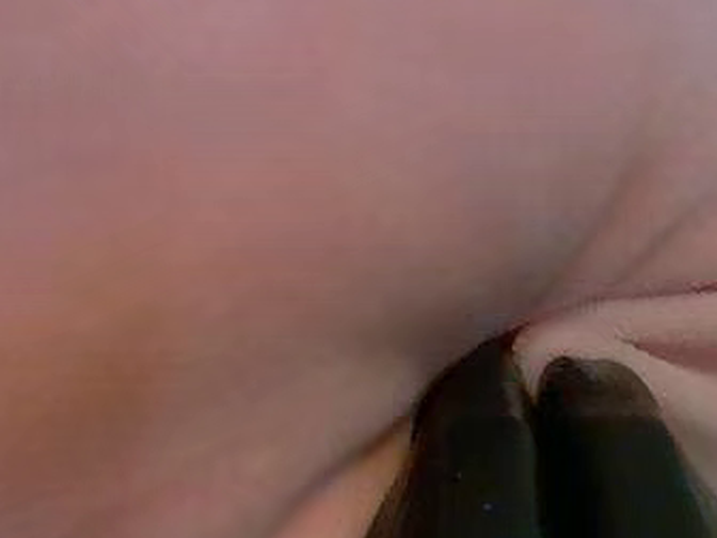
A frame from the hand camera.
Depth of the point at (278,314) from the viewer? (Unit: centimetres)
Approx. 7.0 cm.
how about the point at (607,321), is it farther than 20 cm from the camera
No.
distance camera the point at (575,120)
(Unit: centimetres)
Approx. 8.3 cm.
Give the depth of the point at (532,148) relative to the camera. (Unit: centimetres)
Approx. 8.0 cm.
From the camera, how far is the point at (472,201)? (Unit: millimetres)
Approx. 76 mm.
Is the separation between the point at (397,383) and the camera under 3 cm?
No.
